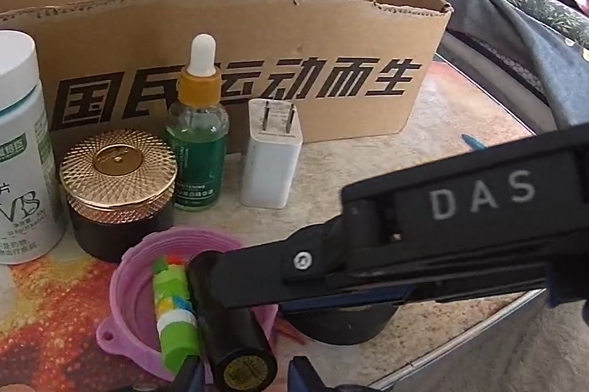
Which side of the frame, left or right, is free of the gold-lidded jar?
Right.
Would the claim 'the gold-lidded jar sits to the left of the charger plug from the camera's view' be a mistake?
No.
